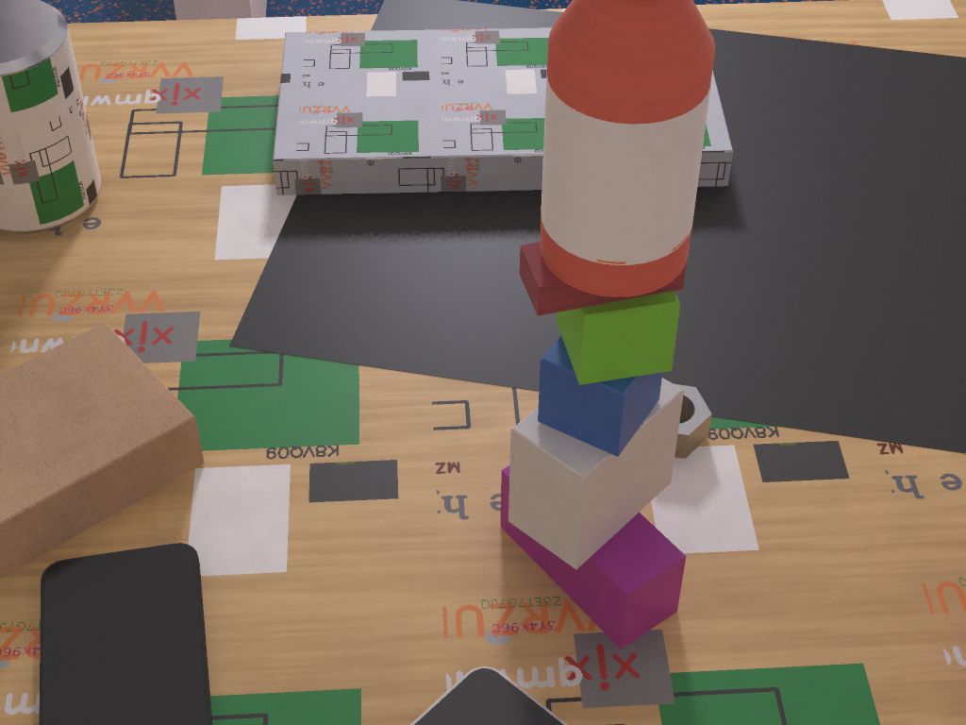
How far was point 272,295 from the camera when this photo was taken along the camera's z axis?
2.664 ft

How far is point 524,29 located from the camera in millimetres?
945

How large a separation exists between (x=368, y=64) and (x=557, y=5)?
1.406 metres

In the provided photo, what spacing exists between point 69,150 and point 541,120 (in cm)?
26.3

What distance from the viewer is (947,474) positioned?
727 millimetres

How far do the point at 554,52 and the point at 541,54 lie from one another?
44.5 cm

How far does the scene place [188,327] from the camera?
2.609 feet

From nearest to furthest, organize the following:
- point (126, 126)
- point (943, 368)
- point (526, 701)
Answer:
point (526, 701), point (943, 368), point (126, 126)

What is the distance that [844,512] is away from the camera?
0.710 m

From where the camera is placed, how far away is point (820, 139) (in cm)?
91.1

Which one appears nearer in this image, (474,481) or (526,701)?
(526,701)

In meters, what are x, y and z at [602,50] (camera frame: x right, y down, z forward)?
(0.037, -0.097, 0.477)

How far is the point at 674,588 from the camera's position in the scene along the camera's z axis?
655mm

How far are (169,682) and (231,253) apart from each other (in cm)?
27.9

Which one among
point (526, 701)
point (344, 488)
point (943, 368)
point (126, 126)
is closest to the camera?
point (526, 701)

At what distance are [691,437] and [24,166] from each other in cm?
37.9

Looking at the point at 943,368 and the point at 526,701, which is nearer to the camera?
the point at 526,701

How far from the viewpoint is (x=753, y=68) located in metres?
0.962

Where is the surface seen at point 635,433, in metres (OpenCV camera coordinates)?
(0.061, 0.028, 0.612)

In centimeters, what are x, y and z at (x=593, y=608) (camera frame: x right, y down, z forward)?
(4.8, 10.6, 66.0)

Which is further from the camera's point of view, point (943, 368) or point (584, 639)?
point (943, 368)

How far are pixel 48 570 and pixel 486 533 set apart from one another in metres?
0.195

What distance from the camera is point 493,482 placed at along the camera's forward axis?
2.368ft
